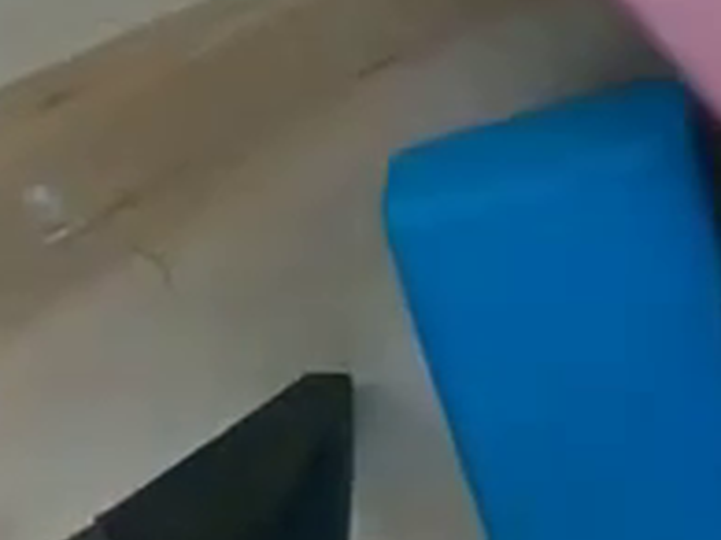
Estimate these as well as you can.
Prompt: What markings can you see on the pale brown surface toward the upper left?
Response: It has a few small dark streaks and a small shiny whitish spot.

Prompt: Please report the distance between the lens and point (101,53). Answer in m. Answer in JSON.
Response: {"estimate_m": 0.099}

Prompt: Is point (375,393) at less than 0.045m from the camera? Answer in JSON.
Response: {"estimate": false}

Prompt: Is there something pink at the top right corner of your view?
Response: Yes, there is.

Prompt: I need to know if the blue bar at (604,464) is closer than 0.05m to the camera. Answer in JSON.
Response: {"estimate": false}

Prompt: Point (101,53) is how far from the blue bar at (604,464), in m? Answer in JSON.
Response: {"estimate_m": 0.053}

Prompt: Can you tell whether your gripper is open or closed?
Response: No, only one dark finger-like shape is visible at the bottom edge, so it isn't clear whether the gripper is open or closed.

